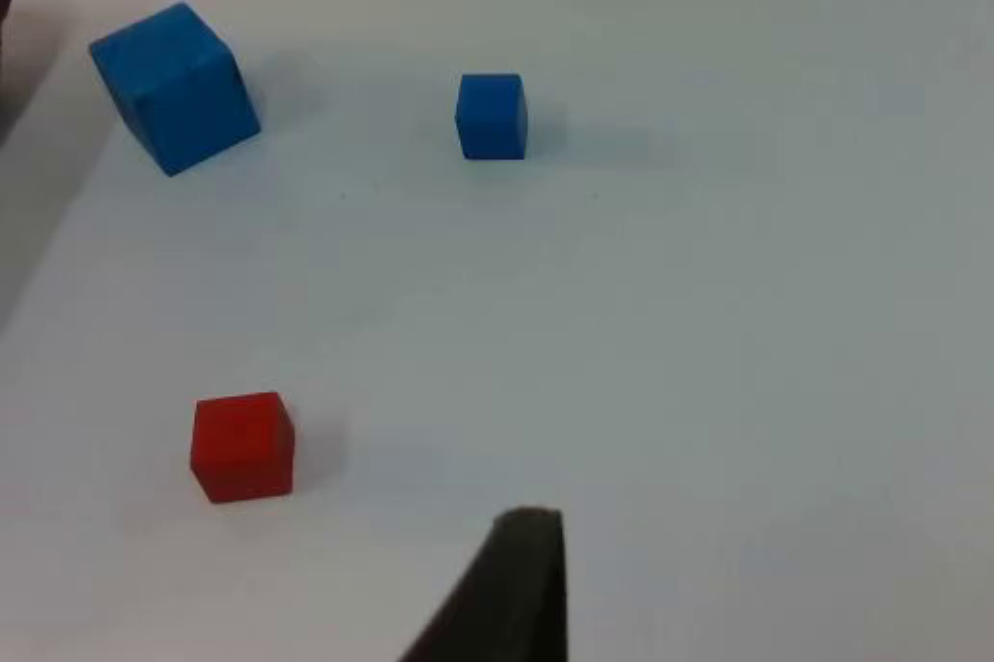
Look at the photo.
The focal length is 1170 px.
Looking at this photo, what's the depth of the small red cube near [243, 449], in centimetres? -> 42 centimetres
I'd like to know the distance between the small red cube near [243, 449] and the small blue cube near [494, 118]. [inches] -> 7 inches
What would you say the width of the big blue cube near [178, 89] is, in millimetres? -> 56 millimetres
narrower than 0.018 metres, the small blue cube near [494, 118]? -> nope
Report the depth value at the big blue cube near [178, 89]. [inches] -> 21 inches
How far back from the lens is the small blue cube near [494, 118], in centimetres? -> 53 centimetres
